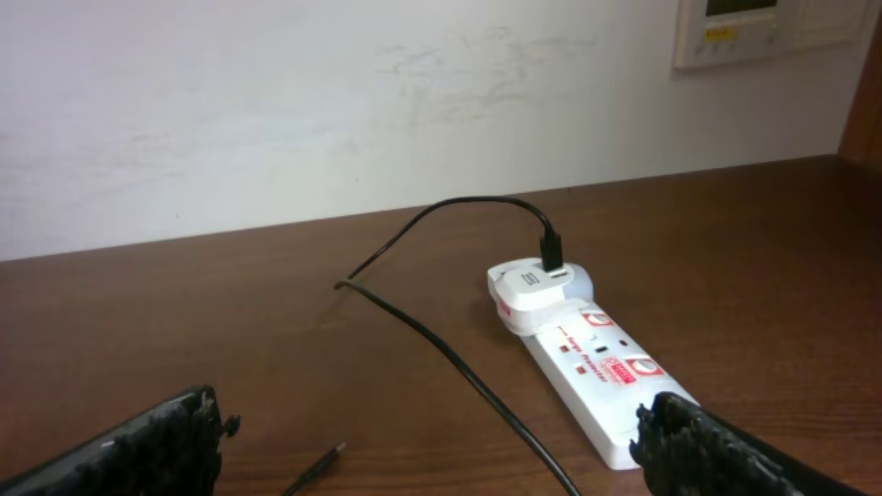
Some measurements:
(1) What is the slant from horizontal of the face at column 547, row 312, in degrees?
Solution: 72
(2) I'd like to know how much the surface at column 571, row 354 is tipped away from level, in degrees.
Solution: 3
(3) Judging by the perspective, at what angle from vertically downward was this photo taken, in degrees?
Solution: 61
